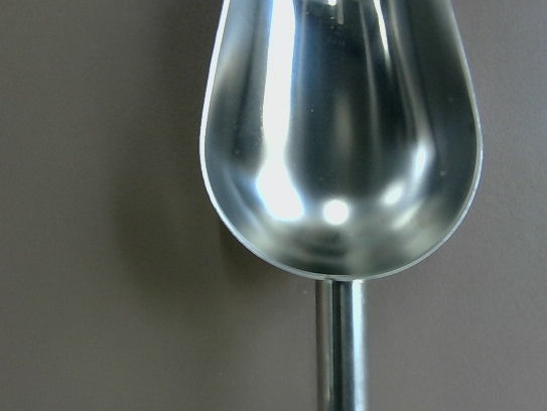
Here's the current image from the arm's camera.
<question>is point (282, 316) further away than 350 mm from cam
Reply YES or NO.</question>
<answer>NO.</answer>
<question>What is the distance between the camera and point (465, 352)?</question>
<answer>200 mm.</answer>
<question>Depth reading at point (138, 356)?</question>
<answer>207 mm.</answer>
<question>Say the depth of point (328, 103).</question>
<answer>170 mm.</answer>
<question>is point (62, 179) further away than 300 mm from cam
Reply YES or NO.</question>
<answer>NO.</answer>
<question>how far is it point (479, 15) to point (138, 356)</question>
<answer>207 mm.</answer>
